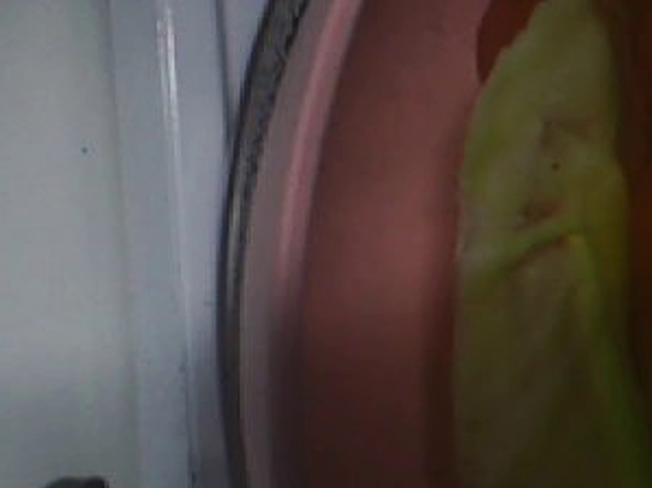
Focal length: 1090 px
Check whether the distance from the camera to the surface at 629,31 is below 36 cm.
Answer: Yes.
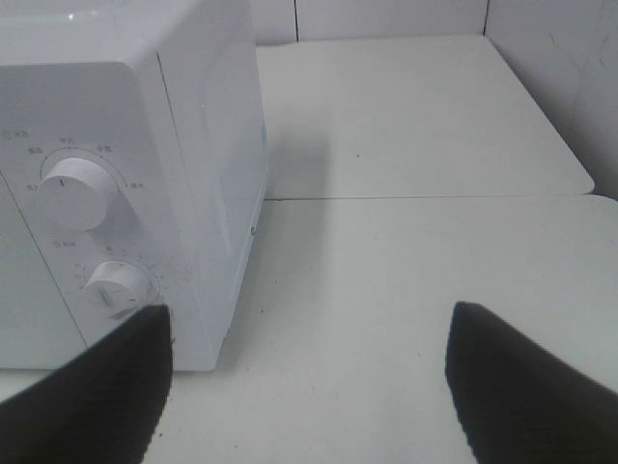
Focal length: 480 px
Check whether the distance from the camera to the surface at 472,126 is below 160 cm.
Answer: Yes.
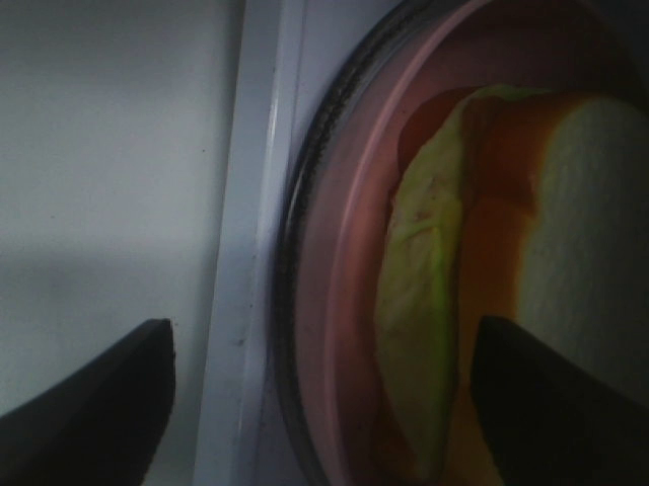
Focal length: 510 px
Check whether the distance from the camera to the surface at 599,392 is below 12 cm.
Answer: Yes.
